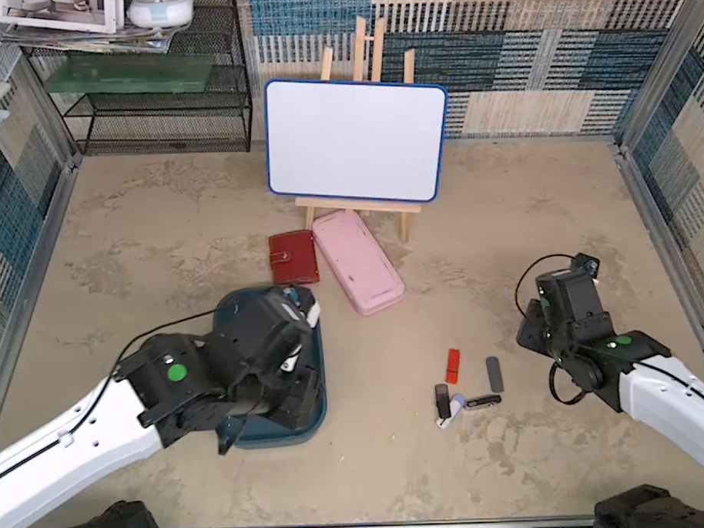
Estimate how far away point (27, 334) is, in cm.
96.9
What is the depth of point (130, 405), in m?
0.47
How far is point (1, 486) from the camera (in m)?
0.43
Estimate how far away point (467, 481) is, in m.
0.82
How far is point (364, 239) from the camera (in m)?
1.05
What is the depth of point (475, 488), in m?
0.82
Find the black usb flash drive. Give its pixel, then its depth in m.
(440, 391), 0.895 m
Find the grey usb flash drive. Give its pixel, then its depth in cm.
(493, 362), 92.9 cm
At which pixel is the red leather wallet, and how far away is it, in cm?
(293, 261), 103.2 cm
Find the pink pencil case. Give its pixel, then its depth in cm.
(367, 274), 100.0 cm
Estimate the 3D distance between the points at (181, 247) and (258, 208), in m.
0.16
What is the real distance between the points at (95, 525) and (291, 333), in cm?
31.6
